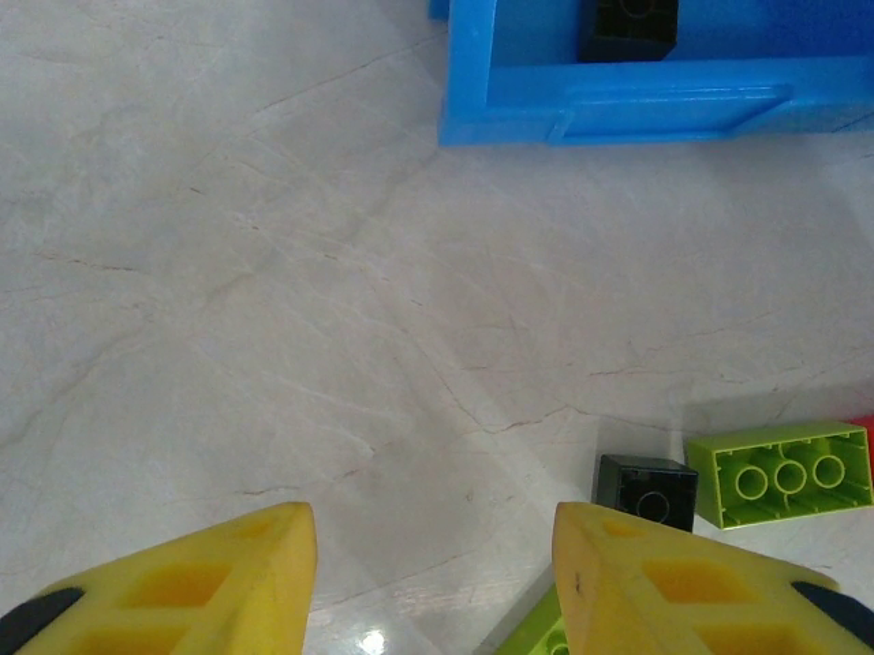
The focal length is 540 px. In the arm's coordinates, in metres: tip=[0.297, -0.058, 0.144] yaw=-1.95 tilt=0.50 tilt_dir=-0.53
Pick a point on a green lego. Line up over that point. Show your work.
Green lego: pixel (766, 474)
Where the gripper would land: (407, 428)
Gap right in the picture ≈ 0.141 m
Gap up in the picture ≈ -0.019 m
Picture right, in the arm's axes = (cos(yaw), sin(yaw)) = (cos(-1.95), sin(-1.95)) = (-0.370, -0.929)
Picture up, in the arm's axes = (-sin(yaw), cos(yaw)) = (0.929, -0.370)
Move = gap right · picture right + gap up · picture up = 0.141 · (-0.370, -0.929) + (-0.019) · (0.929, -0.370) = (-0.070, -0.124) m
New position = tip + move = (0.297, -0.058) + (-0.070, -0.124) = (0.227, -0.182) m
Length of the move = √((-0.070)² + (-0.124)²) = 0.142 m
Lined up already (within 0.02 m)? 0.142 ≥ 0.02, so no
